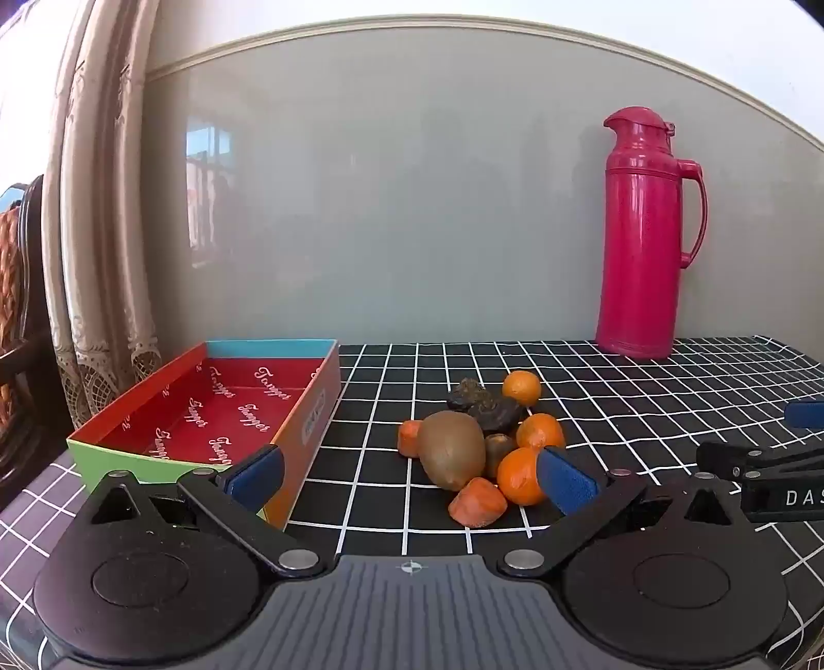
Hey, could you tell me where the kiwi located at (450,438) sits relative to the gripper camera? Give me x, y, z in meters, with the axes defined as x right, y down, z forward. Answer: [0.026, 0.057, 0.256]
